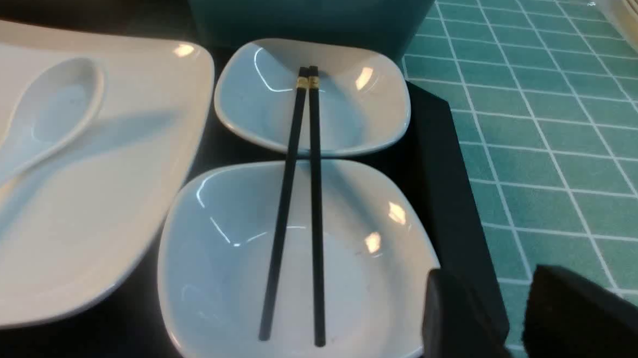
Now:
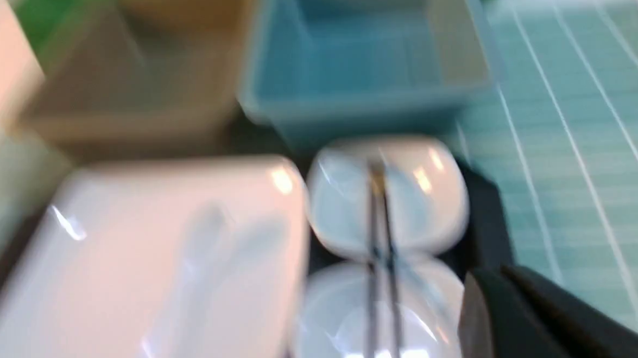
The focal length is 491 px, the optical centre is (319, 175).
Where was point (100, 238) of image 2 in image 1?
out of view
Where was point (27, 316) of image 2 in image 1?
out of view
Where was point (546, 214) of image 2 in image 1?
[495, 153]
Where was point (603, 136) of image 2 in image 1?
[555, 95]
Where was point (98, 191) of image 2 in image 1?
out of view
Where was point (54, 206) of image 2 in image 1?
out of view
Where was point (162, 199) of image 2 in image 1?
[19, 61]
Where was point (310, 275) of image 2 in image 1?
[204, 167]
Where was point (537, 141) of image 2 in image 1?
[487, 89]
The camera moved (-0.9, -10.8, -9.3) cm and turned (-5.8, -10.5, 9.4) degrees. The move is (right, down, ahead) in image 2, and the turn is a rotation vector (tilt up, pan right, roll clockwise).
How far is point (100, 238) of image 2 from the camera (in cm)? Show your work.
Match in image 1: out of view, so can't triangulate
Depth by eye ≈ 44.3 cm
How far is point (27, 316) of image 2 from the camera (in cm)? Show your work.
Match in image 1: out of view, so can't triangulate
Depth by eye ≈ 39.0 cm
